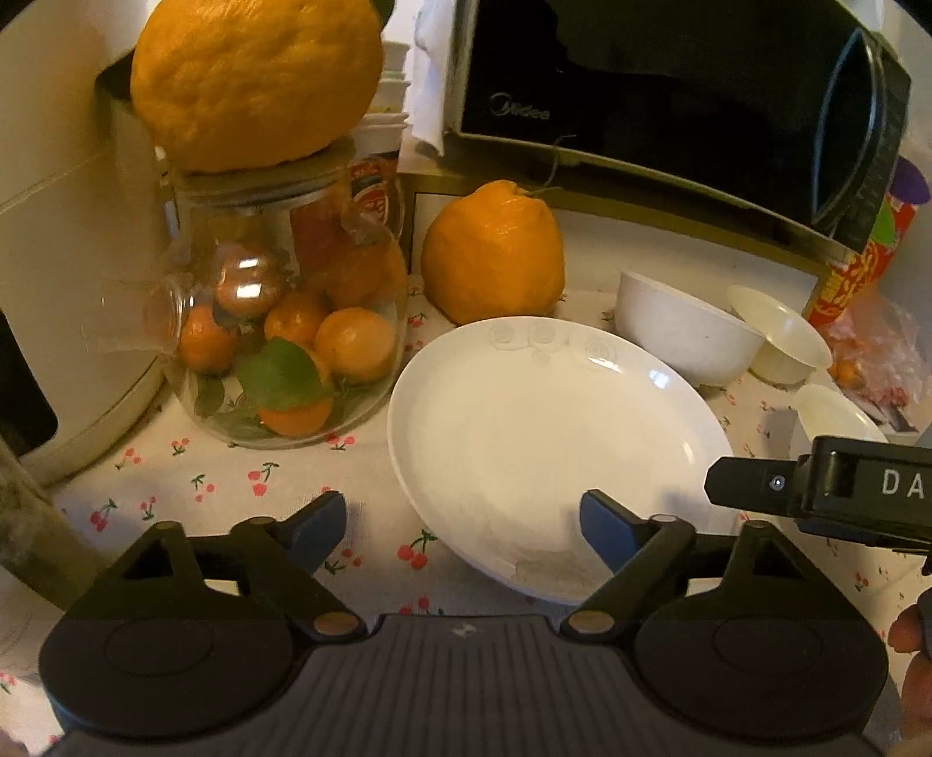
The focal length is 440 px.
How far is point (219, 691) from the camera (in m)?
0.04
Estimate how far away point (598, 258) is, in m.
0.35
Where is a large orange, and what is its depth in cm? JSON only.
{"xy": [493, 248], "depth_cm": 24.1}
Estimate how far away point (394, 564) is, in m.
0.16
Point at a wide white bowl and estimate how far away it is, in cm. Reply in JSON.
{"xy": [700, 340], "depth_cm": 22.6}
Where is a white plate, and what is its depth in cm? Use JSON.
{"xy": [509, 416], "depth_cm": 23.3}
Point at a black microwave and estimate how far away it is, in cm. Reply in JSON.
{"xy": [775, 106], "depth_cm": 21.6}
